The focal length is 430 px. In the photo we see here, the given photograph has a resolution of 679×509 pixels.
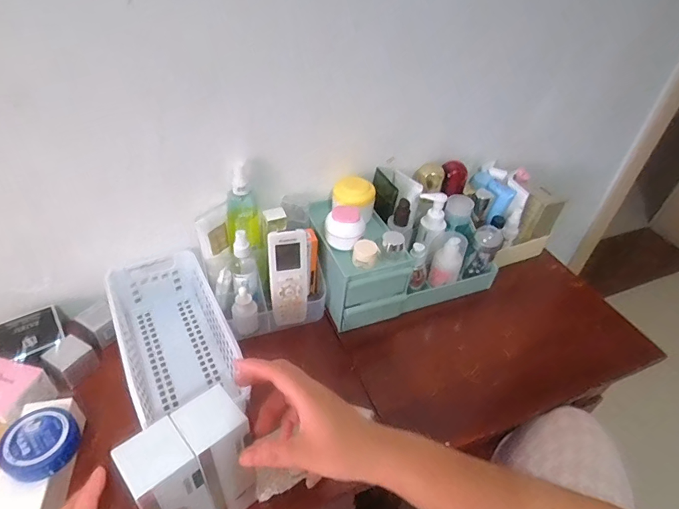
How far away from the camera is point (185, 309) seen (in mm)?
649

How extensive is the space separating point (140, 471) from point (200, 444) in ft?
0.149

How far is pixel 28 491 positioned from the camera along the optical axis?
414 mm

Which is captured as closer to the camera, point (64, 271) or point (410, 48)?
point (64, 271)

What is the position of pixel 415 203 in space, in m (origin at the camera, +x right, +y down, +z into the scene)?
(0.122, -0.083, 0.691)

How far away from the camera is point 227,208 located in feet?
1.994

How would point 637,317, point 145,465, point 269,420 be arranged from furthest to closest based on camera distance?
point 637,317, point 269,420, point 145,465

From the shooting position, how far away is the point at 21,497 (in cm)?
41.0

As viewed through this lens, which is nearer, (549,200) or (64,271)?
(64,271)

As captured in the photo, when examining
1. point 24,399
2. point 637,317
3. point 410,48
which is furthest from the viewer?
point 637,317

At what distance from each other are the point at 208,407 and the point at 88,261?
0.364 m

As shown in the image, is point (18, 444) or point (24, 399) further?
point (24, 399)

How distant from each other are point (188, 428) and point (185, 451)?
1.9 cm

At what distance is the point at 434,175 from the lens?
2.269 feet

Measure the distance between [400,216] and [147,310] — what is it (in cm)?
40.8

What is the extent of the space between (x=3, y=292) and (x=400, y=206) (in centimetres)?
56.6

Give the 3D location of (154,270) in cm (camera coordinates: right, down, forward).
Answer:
(-27.1, 2.4, 63.0)

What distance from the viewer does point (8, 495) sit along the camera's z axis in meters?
0.409

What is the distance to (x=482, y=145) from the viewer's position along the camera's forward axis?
94.2 centimetres

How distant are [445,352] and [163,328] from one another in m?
0.469

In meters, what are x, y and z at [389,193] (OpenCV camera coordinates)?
(0.077, -0.095, 0.666)

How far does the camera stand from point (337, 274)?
599mm

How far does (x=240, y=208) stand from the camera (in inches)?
24.30
